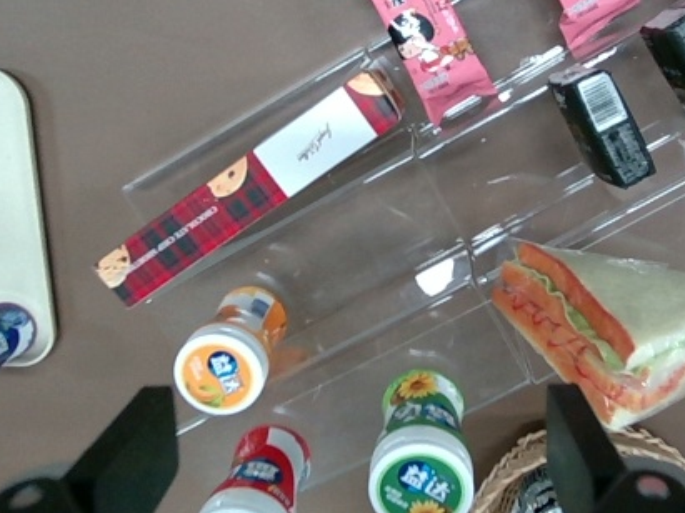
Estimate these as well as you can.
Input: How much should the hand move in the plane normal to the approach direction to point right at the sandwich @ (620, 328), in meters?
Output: 0.107 right / 0.037 down
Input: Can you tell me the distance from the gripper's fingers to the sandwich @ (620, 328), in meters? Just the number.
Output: 0.176
